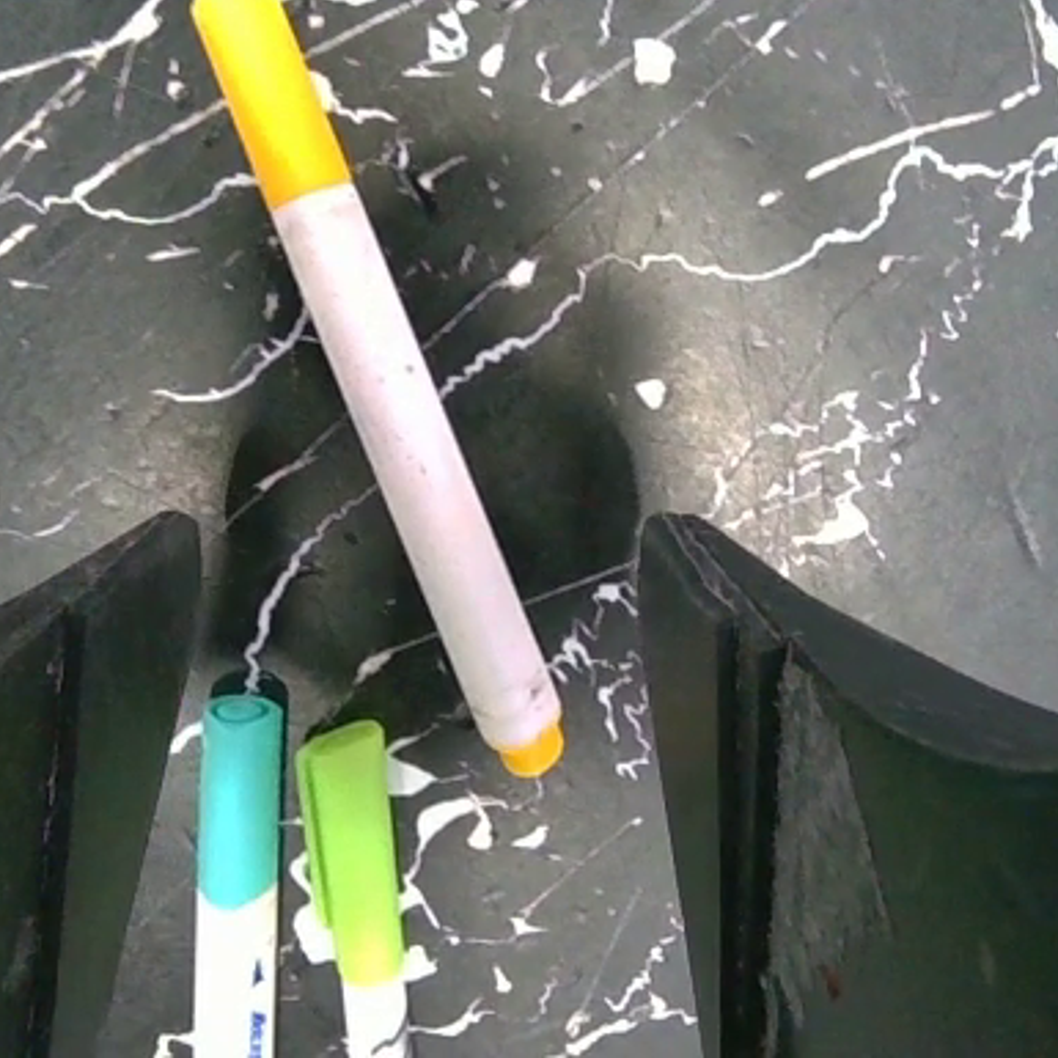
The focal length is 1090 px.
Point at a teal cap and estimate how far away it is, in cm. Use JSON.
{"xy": [245, 726], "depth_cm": 16.5}
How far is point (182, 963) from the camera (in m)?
0.179
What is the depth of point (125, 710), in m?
0.112
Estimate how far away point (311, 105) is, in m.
0.150
